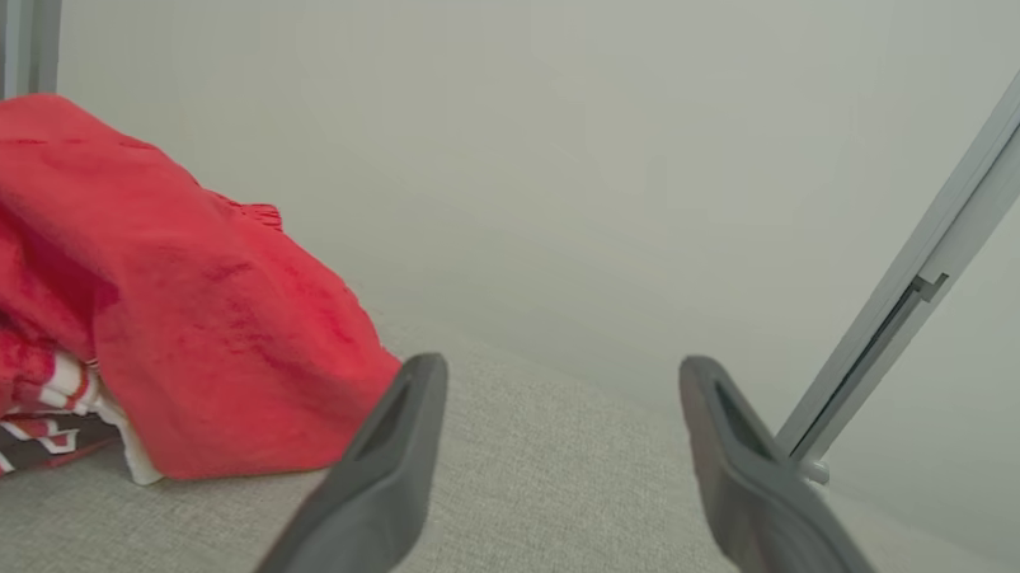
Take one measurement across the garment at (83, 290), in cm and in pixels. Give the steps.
Physical size ≈ 13.7 cm
Edge pixels: (79, 107), (88, 452)
Size in the image = √((88 − 79)² + (452 − 107)²) = 345 px
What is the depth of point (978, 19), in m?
0.56
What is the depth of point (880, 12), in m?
0.57
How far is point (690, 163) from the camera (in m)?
0.65
